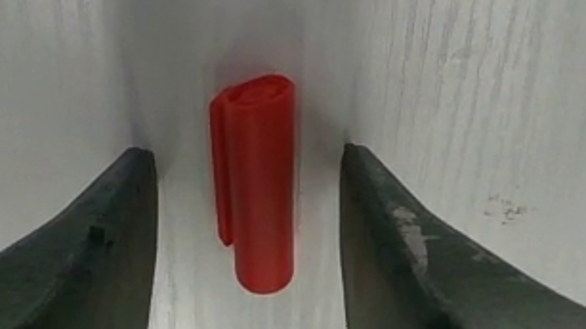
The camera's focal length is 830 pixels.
The true width of the red marker cap at x=251, y=109 is 1.4 centimetres.
